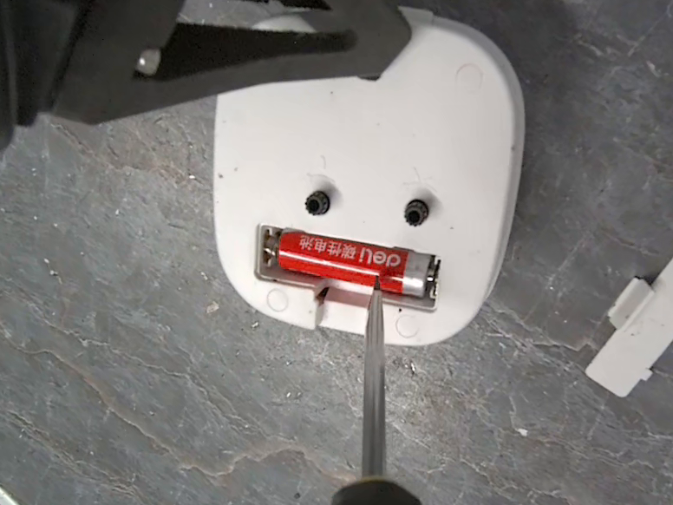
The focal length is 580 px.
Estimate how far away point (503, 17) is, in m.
0.186
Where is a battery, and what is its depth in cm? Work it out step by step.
Position in the image: (312, 255)
Edge pixels: (265, 246), (436, 278)
Span in the image = sqrt((436 - 265)**2 + (278 - 246)**2) = 174 px
Real span ~ 5.5 cm
Distance = focal length * real span / span in the image = 580 * 5.5 / 174 = 18.3 cm
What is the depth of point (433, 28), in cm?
16.0
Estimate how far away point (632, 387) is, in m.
0.213
